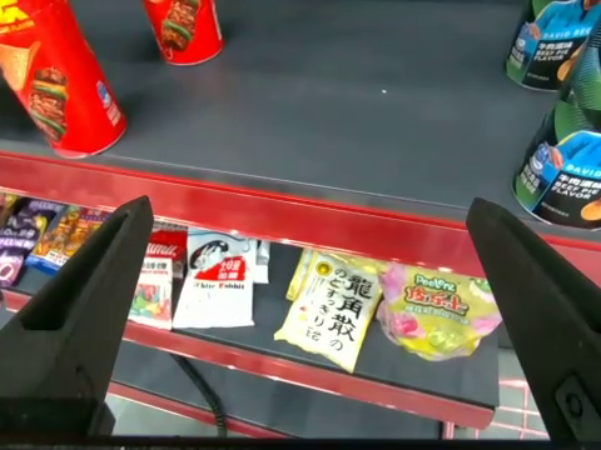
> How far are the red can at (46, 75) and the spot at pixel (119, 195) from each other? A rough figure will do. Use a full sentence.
The spot at pixel (119, 195) lies at a distance from the red can at (46, 75) of about 99 mm.
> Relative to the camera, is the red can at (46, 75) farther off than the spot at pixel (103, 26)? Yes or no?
no
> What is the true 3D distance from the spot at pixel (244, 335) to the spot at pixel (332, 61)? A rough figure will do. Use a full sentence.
The direct distance between the spot at pixel (244, 335) and the spot at pixel (332, 61) works out to 445 mm.
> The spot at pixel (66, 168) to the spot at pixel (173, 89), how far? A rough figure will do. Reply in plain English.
Straight-line distance, the spot at pixel (66, 168) to the spot at pixel (173, 89): 122 mm.
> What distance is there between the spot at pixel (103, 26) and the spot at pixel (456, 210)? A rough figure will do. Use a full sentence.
In the real scene, the spot at pixel (103, 26) and the spot at pixel (456, 210) are separated by 458 mm, point to point.
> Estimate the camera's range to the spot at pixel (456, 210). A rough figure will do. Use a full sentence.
Along the camera's viewing axis, the spot at pixel (456, 210) is 277 mm out.
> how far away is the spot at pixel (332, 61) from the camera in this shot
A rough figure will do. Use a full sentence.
Relative to the camera, the spot at pixel (332, 61) sits at a depth of 400 mm.
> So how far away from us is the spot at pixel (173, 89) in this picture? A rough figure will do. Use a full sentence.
From where the picture was taken, the spot at pixel (173, 89) is about 386 mm away.
